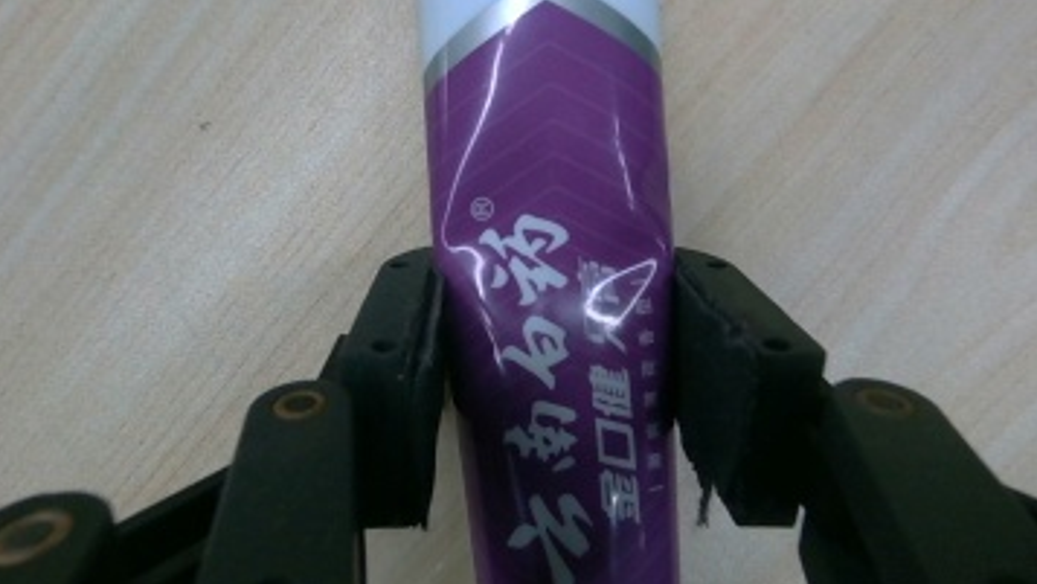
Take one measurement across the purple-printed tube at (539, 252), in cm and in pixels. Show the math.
Real size ≈ 3.1 cm
Opposite edges: (436, 257), (668, 246)
Size in the image = √((668 − 436)² + (257 − 246)²) = 232 px
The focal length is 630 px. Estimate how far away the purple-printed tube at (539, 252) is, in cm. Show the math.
Depth = focal length × real size / size in the image = 630 × 3.1 / 232 = 8.4 cm
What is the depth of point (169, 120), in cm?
11.0
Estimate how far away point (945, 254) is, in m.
0.11
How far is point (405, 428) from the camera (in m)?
0.07
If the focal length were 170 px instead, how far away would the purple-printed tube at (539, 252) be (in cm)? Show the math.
Depth = focal length × real size / size in the image = 170 × 3.1 / 232 = 2.3 cm
